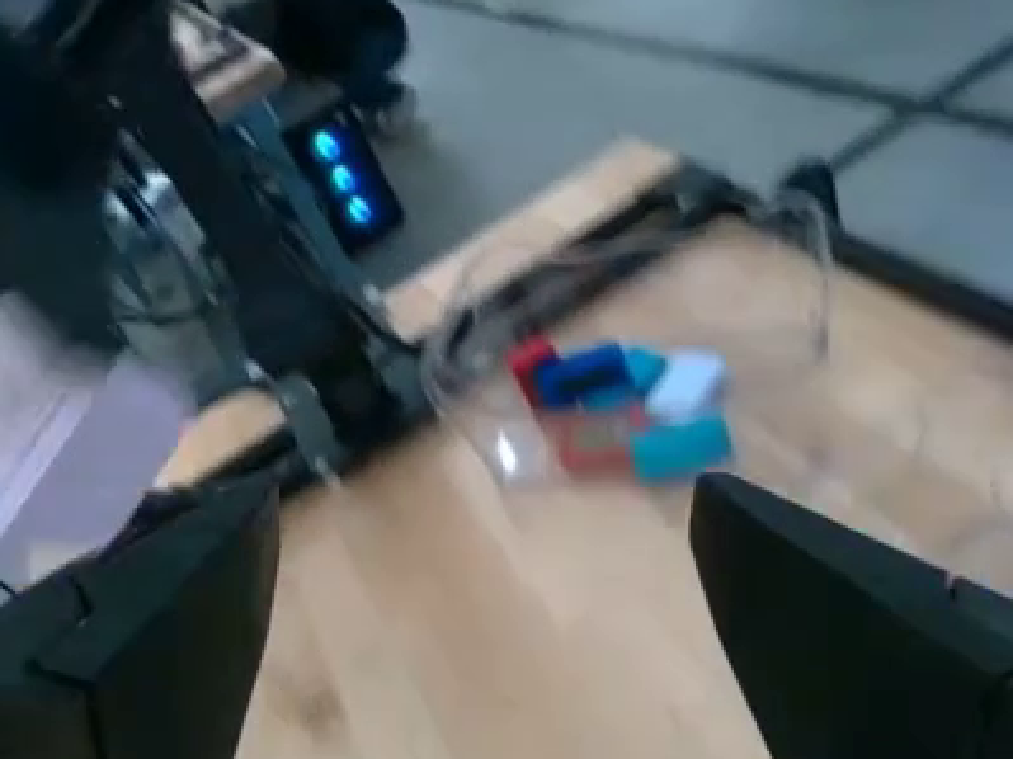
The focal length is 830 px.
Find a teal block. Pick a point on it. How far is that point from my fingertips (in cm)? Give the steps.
Where the fingertips would meet: pixel (497, 510), depth ≈ 10.9 cm
Teal block: pixel (679, 450), depth ≈ 53.6 cm
Ahead = object depth - fingertip depth = 53.6 - 10.9 = 42.7 cm
Right of the fingertips ≈ 16.0 cm
Down from the fingertips ≈ 3.4 cm
Total distance = √(ahead² + right² + down²) = √(42.7² + 16.0² + 3.4²) = 45.7 cm
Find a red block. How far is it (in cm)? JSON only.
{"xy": [531, 351], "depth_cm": 59.5}
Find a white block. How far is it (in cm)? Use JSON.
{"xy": [684, 397], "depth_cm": 56.2}
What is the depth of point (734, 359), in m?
0.599
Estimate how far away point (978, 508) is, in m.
0.449
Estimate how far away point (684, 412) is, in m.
0.547
